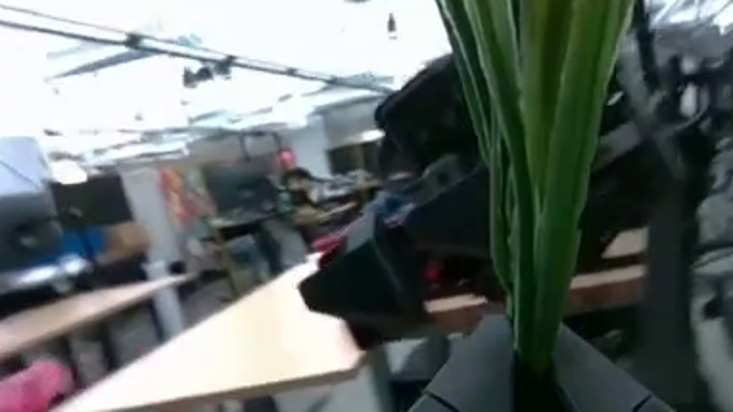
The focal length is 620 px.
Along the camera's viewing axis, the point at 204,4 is 486.0 cm out.
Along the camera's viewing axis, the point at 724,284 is 181.7 cm out.
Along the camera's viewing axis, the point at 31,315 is 348.1 cm out.
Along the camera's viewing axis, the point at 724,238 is 165.7 cm out.
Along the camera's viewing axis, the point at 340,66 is 518.4 cm out.
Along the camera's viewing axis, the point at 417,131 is 29.6 cm out.
